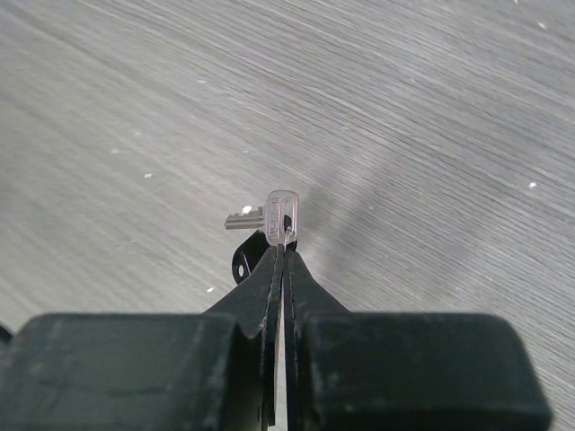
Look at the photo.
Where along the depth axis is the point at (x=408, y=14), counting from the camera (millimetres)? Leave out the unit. 216
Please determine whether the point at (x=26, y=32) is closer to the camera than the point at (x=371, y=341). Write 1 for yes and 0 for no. 0
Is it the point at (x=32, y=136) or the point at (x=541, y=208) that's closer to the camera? point at (x=541, y=208)
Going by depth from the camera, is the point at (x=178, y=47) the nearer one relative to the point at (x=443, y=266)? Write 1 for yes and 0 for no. 0
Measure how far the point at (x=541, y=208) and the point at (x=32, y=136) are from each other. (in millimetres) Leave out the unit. 364
